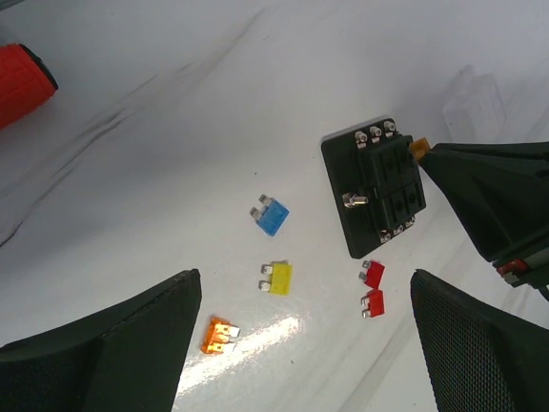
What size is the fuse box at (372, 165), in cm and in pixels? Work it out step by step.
Actual size ≈ 8.7 cm
Edge pixels: (361, 124), (392, 238)
Apparent size = √((392 − 361)² + (238 − 124)²) = 118 px
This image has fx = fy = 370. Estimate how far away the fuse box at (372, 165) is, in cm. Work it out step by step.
Distance = focal length × actual size / apparent size = 370 × 8.7 / 118 = 27.3 cm
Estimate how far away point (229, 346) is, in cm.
21.4
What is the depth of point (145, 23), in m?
0.176
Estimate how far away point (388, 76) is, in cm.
27.7
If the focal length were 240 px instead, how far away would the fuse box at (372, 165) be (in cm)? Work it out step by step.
Distance = focal length × actual size / apparent size = 240 × 8.7 / 118 = 17.7 cm
